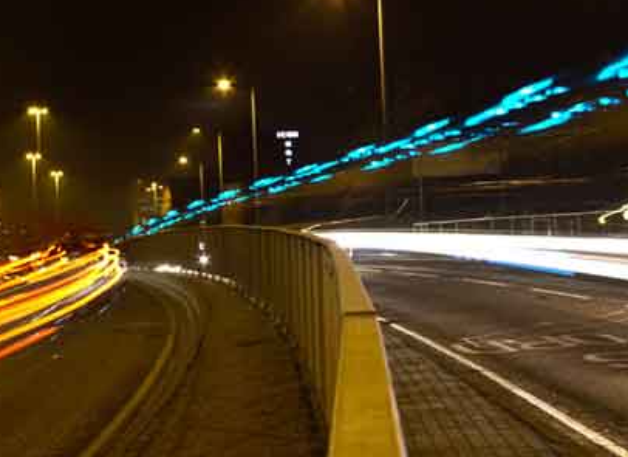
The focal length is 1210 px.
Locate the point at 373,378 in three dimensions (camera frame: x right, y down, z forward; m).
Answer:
(0.22, 0.55, 4.47)

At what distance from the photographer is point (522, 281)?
26.9 metres

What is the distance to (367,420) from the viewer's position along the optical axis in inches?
141

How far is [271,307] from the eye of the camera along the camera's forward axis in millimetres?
20020

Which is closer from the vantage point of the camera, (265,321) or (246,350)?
(246,350)

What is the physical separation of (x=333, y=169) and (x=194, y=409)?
206 ft

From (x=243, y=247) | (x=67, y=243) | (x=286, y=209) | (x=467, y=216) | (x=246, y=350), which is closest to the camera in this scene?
(x=246, y=350)

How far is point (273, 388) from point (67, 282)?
19730mm

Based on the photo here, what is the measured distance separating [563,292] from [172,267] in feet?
84.8

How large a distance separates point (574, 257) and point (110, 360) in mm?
12170

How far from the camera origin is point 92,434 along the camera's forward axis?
34.2ft

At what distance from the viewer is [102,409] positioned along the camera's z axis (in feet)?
39.1

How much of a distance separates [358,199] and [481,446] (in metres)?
61.4

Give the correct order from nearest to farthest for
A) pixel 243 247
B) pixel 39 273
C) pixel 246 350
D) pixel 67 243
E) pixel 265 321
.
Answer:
pixel 246 350 < pixel 265 321 < pixel 243 247 < pixel 39 273 < pixel 67 243

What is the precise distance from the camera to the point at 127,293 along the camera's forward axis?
3283cm

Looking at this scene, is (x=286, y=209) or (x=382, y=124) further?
(x=286, y=209)

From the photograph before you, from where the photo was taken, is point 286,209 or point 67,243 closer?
point 67,243

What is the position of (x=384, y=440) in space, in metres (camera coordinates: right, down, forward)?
(0.19, 0.57, 3.26)

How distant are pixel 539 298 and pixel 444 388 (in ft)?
34.9

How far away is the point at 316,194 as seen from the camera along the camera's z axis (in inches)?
2975

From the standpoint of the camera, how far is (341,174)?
7116 cm

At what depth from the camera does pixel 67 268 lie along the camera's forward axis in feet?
108

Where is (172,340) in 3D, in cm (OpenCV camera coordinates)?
(-217, 170, 1866)
